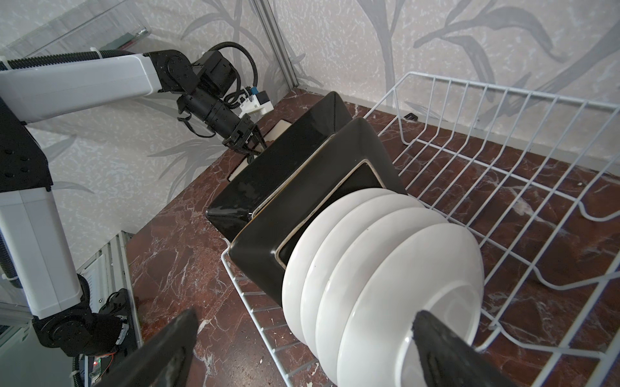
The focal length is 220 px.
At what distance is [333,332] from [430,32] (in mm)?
483

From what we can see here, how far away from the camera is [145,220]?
0.701 metres

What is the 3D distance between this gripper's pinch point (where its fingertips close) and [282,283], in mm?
134

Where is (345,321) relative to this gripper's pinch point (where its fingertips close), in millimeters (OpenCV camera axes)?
(35, 43, 76)

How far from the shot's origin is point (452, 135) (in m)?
0.429

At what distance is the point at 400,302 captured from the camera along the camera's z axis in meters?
0.166

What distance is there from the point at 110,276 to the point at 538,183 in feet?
3.028

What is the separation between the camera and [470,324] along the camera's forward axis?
203mm

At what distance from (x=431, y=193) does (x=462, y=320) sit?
0.749 ft

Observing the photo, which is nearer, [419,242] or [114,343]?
[419,242]

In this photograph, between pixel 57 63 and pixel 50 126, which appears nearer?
pixel 57 63

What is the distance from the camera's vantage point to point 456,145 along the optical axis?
41.7 centimetres

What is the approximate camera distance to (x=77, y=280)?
0.355m

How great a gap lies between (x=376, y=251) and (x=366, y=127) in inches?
4.96

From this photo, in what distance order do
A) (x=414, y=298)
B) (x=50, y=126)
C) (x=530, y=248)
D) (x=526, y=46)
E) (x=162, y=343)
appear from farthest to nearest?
(x=50, y=126) > (x=526, y=46) > (x=530, y=248) > (x=414, y=298) > (x=162, y=343)

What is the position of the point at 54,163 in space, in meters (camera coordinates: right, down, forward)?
(-0.589, -0.071, 0.517)

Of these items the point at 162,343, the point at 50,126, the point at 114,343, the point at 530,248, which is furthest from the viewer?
the point at 50,126

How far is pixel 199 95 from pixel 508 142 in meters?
0.577

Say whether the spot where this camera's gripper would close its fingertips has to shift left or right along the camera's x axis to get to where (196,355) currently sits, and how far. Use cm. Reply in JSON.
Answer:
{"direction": "left", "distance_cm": 18.2}

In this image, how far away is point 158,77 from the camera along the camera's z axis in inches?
14.40

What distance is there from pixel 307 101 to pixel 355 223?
0.573m

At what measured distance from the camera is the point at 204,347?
0.382 metres

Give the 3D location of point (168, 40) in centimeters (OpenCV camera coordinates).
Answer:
(-33.9, -36.8, 55.3)

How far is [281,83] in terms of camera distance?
2.609ft

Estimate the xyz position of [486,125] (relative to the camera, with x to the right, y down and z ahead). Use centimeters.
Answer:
(35.4, -12.4, 41.7)

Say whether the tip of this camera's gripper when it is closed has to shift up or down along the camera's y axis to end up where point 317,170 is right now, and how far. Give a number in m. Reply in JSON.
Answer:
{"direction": "up", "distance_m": 0.074}

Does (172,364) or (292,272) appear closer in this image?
(172,364)
